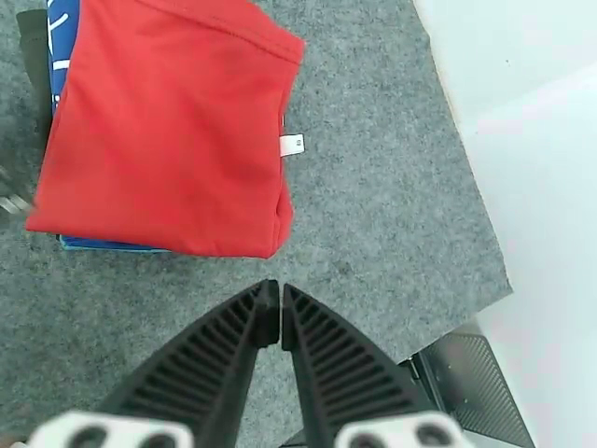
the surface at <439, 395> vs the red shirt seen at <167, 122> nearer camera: red shirt seen at <167, 122>
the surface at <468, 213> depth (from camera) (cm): 47.0
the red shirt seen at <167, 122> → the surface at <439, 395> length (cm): 120.6
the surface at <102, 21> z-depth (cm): 25.4
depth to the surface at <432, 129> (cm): 46.0
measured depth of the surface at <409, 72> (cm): 45.4
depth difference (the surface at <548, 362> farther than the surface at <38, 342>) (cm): 47.4
